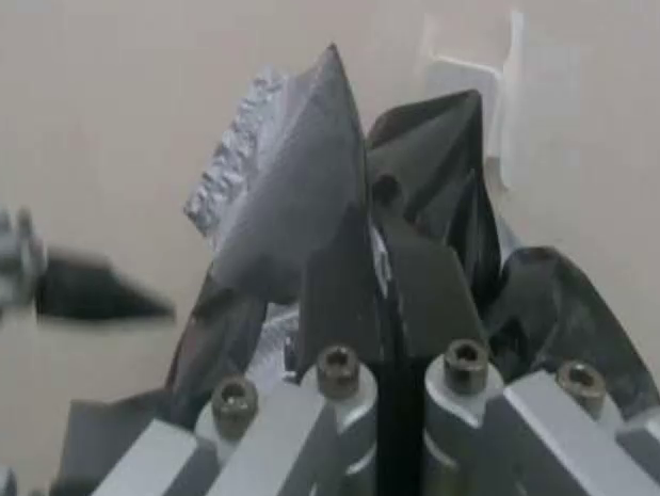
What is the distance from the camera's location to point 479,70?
12.93 inches

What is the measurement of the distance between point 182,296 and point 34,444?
0.569 feet

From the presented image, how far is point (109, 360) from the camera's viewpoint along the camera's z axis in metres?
0.424

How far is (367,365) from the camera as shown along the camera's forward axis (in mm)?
97

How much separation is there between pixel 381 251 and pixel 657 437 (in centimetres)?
6.1

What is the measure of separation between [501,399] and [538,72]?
288 millimetres

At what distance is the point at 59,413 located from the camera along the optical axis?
1.446ft

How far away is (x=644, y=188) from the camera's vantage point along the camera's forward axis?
1.032 ft

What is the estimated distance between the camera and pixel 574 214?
1.047ft

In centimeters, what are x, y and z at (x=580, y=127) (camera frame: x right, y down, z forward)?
(15.6, -5.6, 32.1)

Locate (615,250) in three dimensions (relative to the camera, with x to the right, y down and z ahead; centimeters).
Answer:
(17.5, 0.1, 31.7)

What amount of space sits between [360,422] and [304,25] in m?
0.332

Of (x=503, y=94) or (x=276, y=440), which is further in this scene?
(x=503, y=94)

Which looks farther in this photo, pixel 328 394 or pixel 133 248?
pixel 133 248

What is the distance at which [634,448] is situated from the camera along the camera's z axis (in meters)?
0.078

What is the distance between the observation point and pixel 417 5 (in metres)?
0.355

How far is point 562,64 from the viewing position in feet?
1.066

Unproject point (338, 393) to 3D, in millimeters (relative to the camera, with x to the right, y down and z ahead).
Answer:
(1, 19, 90)

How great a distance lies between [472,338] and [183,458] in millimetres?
54

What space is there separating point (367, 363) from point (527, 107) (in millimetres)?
273

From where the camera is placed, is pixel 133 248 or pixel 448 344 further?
pixel 133 248
